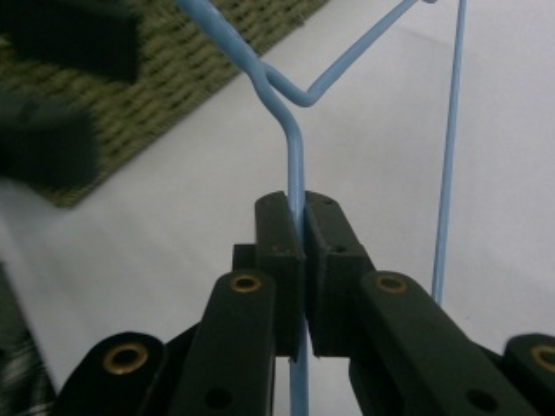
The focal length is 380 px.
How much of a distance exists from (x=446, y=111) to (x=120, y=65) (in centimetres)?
20.6

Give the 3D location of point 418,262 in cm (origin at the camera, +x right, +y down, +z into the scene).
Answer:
(7.5, 2.9, 20.4)

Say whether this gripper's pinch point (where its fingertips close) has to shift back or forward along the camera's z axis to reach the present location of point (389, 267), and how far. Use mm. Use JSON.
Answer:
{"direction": "forward", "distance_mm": 93}

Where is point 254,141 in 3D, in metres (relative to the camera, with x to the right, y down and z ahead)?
(-0.017, -0.047, 0.264)

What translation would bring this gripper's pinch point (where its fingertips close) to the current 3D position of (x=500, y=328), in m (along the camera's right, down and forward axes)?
(0.102, 0.051, 0.070)

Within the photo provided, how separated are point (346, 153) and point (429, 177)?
52mm

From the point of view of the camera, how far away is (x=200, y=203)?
24.6cm

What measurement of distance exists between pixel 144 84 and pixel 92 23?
0.504 feet

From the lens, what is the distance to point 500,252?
7.85 inches

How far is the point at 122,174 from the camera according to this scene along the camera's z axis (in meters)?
0.271

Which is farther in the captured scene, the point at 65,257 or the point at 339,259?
the point at 65,257

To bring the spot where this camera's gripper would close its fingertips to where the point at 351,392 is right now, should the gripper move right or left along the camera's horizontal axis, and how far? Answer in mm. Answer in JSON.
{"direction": "right", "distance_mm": 32}

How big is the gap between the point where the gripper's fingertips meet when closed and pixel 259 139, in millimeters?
161

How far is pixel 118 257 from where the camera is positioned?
23.8cm

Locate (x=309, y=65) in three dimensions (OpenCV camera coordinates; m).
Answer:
(0.024, -0.109, 0.289)

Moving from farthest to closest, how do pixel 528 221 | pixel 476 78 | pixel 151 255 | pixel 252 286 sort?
pixel 476 78 → pixel 151 255 → pixel 528 221 → pixel 252 286

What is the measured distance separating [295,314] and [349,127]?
19.9 centimetres

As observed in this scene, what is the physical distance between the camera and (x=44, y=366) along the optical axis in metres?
0.285

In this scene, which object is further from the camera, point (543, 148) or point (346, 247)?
point (543, 148)

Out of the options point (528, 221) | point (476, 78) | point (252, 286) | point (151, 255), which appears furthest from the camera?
point (476, 78)

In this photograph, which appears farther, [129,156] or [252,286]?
[129,156]

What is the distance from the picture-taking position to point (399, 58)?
0.275 meters

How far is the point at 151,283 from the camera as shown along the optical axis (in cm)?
22.6

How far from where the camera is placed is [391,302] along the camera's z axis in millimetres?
65

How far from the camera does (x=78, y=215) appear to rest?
0.259m

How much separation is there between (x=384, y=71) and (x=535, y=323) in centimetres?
18.2

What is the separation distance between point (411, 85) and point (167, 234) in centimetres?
19.2
